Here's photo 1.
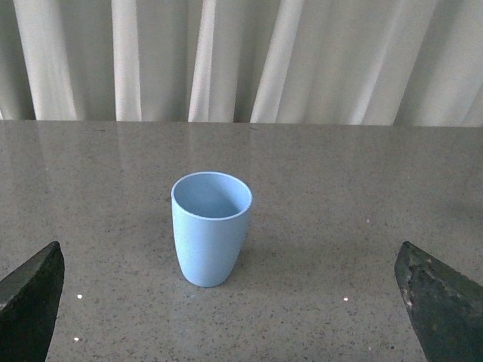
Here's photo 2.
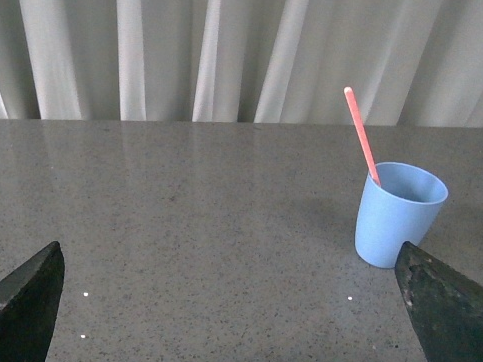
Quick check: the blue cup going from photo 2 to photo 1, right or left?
left
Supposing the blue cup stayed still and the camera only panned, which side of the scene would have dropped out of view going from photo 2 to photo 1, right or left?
left
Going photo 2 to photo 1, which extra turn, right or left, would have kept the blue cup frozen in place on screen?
left
